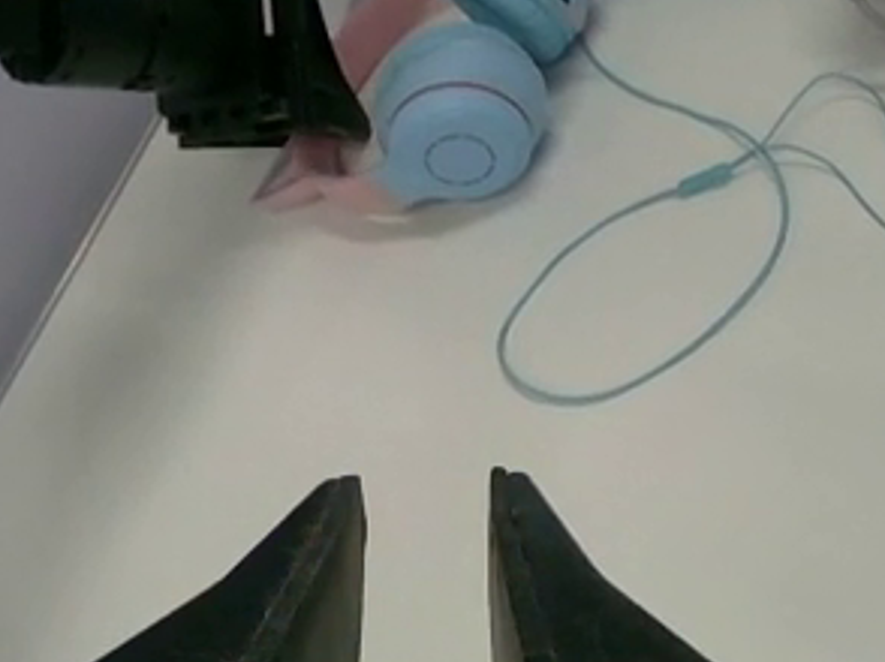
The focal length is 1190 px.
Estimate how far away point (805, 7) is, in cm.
54.2
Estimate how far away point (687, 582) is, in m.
0.44
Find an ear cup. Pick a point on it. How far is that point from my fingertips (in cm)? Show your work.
Where the fingertips would meet: pixel (424, 502), depth ≈ 14.9 cm
Ear cup: pixel (465, 97), depth ≈ 55.0 cm
Forward = object depth − fingertip depth = 55.0 − 14.9 = 40.1 cm
Right of the fingertips ≈ 0.5 cm
Down from the fingertips ≈ -13.5 cm
Total distance = √(forward² + right² + down²) = √(40.1² + 0.5² + (-13.5)²) = 42.3 cm
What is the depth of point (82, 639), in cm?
60.7
